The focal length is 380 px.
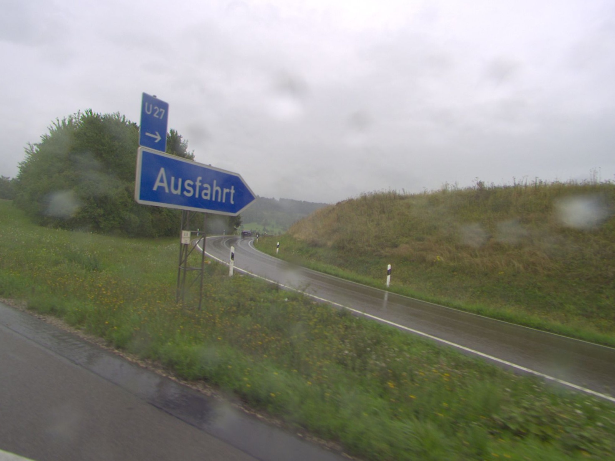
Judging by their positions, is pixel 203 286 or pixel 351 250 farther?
pixel 351 250

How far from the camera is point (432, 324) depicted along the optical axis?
891cm

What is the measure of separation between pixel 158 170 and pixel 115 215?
1.05 meters

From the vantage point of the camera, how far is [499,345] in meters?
7.58

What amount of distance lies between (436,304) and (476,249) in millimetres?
6966

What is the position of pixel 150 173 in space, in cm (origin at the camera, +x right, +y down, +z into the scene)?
(-277, -97, 663)

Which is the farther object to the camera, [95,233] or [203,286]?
[203,286]

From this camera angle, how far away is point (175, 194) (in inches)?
279

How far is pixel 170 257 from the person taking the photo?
20.0 m

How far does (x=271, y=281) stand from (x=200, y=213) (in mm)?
5518

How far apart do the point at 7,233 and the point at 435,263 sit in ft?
73.1

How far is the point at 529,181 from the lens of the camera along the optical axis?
23937 millimetres

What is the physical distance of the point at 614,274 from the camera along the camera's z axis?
14664mm

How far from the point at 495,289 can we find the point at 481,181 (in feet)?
41.3

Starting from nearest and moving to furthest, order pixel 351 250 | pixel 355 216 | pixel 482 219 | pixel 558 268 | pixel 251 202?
1. pixel 251 202
2. pixel 558 268
3. pixel 482 219
4. pixel 351 250
5. pixel 355 216

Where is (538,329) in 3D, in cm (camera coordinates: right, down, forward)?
(668, 276, 1111)

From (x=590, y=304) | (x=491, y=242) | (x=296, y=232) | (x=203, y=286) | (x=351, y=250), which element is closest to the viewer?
(x=203, y=286)

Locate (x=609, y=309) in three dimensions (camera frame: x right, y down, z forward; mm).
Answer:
(10404, 2632, 13347)

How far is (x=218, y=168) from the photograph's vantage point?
26.4 feet

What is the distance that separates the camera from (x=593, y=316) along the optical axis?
525 inches

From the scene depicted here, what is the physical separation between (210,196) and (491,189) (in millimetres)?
24270

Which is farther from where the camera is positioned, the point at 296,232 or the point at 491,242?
the point at 296,232

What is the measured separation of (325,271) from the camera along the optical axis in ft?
70.2
